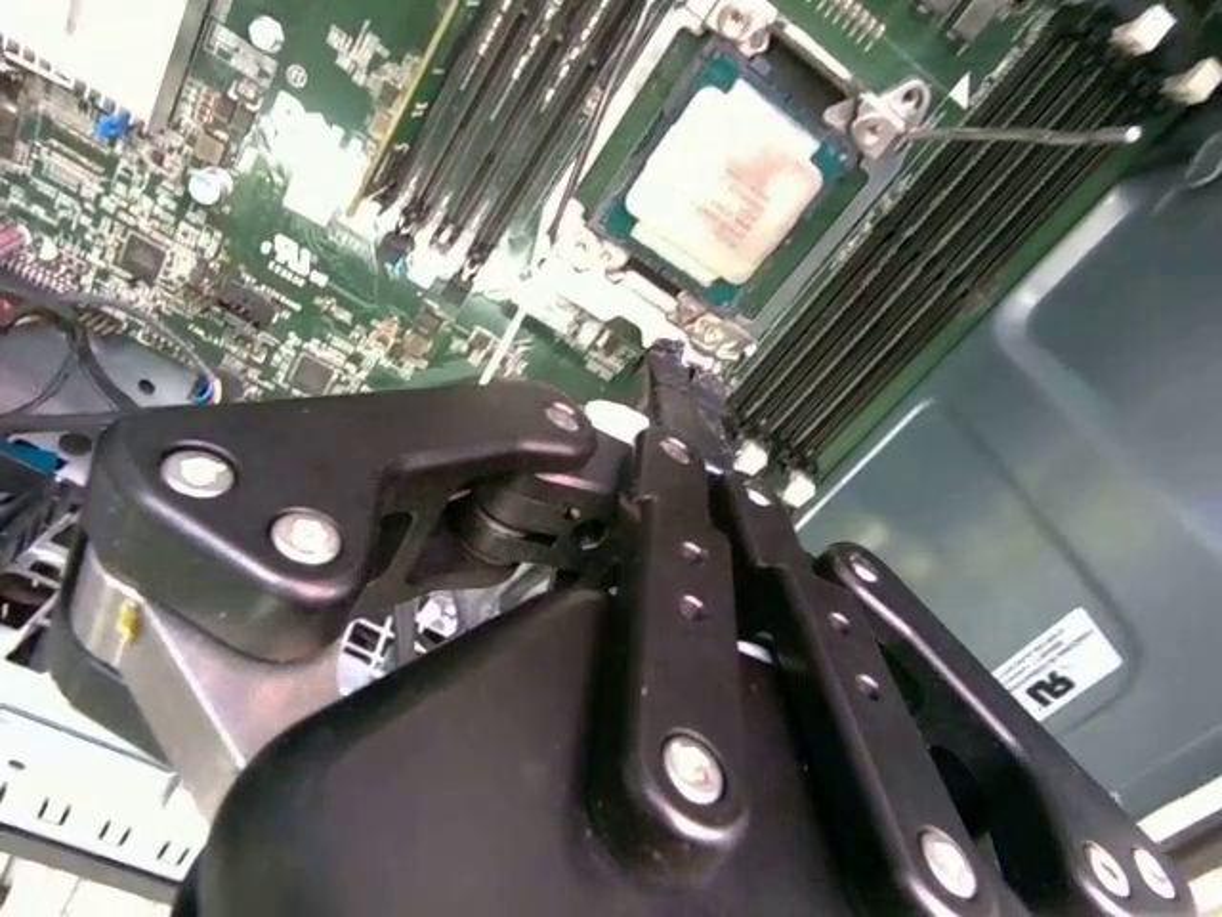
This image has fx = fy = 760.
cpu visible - Y
